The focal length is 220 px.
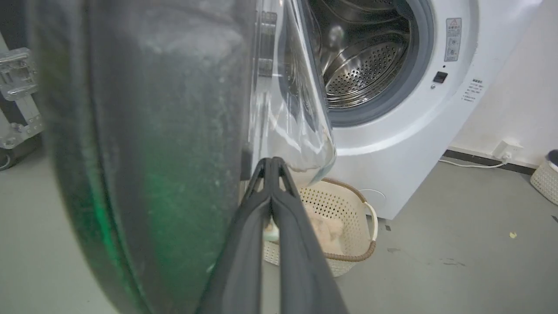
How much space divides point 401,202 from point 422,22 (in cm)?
48.0

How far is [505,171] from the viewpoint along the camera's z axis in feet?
3.505

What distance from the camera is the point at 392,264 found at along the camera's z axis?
0.615 meters

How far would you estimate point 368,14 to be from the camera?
25.31 inches

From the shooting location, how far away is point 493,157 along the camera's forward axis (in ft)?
3.451

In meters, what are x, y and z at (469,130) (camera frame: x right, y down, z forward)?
(0.929, -0.128, 1.004)

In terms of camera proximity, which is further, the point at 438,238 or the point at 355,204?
the point at 438,238

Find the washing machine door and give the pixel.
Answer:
[152,130]

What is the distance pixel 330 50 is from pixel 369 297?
788mm

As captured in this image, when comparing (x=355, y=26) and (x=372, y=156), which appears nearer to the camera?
(x=372, y=156)

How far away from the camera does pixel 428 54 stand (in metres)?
0.417

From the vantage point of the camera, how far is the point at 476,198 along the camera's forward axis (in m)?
0.880

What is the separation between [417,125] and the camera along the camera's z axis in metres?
0.503

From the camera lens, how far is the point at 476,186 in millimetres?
944

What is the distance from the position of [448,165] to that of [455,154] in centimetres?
8.5

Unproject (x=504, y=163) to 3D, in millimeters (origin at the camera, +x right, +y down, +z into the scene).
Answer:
(1143, 35, 1029)

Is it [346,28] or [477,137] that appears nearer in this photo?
[346,28]

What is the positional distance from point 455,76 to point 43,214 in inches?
44.53
